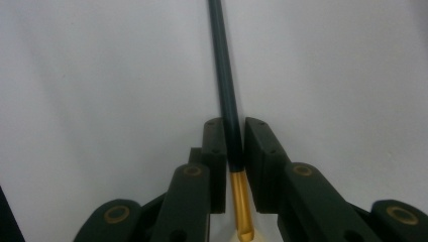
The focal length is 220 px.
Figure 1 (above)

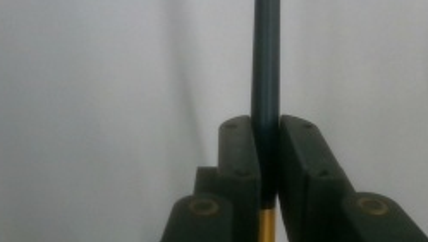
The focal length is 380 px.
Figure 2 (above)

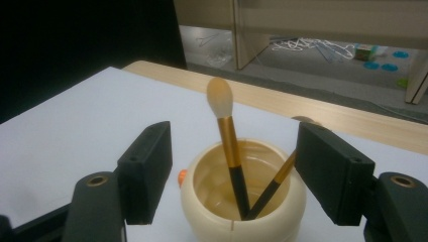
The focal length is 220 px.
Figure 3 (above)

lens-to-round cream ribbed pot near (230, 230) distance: 15 centimetres
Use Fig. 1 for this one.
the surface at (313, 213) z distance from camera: 5 centimetres
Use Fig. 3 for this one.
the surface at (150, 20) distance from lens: 115 centimetres
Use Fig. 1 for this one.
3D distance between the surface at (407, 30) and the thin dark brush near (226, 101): 10 centimetres
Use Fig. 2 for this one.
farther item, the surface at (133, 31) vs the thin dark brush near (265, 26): the surface at (133, 31)
